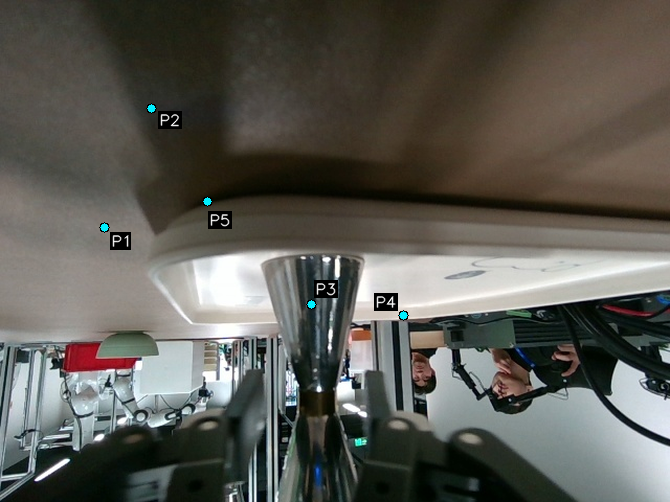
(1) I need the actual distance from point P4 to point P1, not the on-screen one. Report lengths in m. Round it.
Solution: approx. 0.33 m
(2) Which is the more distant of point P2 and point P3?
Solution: point P3
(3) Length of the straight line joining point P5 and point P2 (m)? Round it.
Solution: approx. 0.04 m
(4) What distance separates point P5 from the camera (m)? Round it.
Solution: approx. 0.09 m
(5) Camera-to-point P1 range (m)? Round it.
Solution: approx. 0.11 m
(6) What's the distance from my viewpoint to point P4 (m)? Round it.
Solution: approx. 0.41 m
